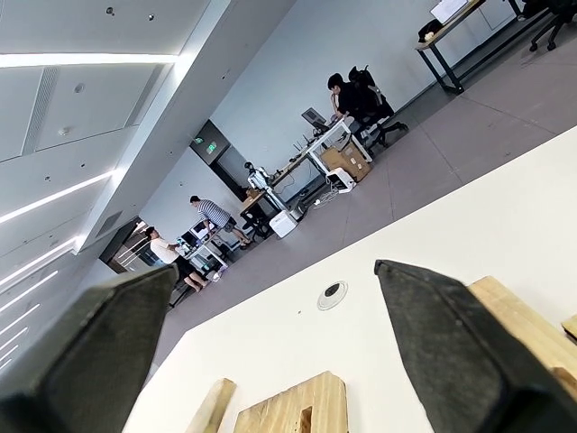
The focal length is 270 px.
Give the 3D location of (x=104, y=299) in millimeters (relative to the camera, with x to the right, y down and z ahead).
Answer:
(-43, 14, 65)

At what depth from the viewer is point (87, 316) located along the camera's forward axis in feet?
0.204

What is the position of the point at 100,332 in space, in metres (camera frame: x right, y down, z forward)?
(-0.042, 0.021, 0.063)

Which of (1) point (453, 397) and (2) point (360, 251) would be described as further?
(2) point (360, 251)

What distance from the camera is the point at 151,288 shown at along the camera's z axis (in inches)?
3.14

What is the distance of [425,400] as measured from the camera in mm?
74

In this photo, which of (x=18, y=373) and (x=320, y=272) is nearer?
(x=18, y=373)

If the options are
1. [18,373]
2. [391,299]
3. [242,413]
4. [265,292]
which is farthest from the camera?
[265,292]

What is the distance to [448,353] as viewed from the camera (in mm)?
62

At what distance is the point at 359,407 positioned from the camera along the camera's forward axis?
0.236 m

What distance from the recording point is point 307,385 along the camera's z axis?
26.4cm

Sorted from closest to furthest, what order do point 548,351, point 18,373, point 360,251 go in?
1. point 18,373
2. point 548,351
3. point 360,251

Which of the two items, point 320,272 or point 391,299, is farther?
point 320,272

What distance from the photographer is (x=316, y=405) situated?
0.238m

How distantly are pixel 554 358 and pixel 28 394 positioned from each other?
0.226 m

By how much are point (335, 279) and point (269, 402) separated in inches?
8.68

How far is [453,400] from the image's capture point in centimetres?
6.1

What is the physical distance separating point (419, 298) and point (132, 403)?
3.18 inches

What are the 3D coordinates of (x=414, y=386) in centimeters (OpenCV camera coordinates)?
(3.8, 4.3, 8.0)

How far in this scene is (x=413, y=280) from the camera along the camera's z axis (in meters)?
0.075

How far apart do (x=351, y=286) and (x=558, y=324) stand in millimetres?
240

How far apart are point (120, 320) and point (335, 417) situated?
0.216 m

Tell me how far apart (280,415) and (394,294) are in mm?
230
